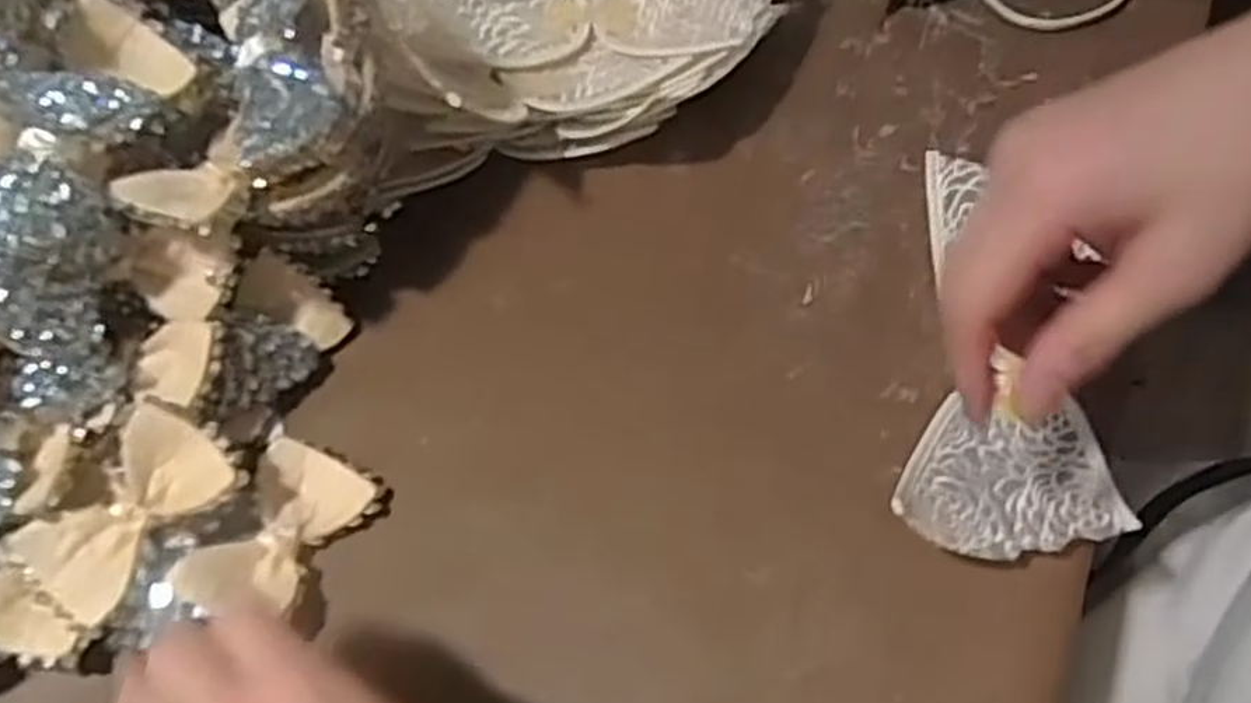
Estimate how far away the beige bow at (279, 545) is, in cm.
41.5
